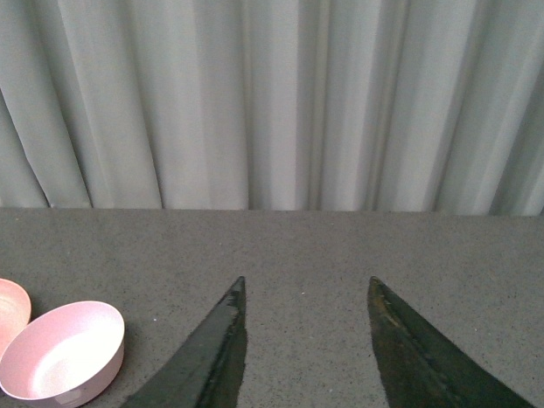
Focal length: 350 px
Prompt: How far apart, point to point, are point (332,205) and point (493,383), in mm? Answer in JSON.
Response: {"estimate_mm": 671}

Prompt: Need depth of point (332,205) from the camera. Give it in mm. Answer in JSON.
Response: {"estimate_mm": 727}

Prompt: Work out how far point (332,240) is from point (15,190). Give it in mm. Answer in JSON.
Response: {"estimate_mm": 630}

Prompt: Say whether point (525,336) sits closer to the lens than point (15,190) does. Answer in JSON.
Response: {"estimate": true}

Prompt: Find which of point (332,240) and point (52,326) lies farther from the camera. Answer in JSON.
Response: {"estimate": "point (332,240)"}

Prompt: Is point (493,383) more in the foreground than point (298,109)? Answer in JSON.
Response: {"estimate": true}

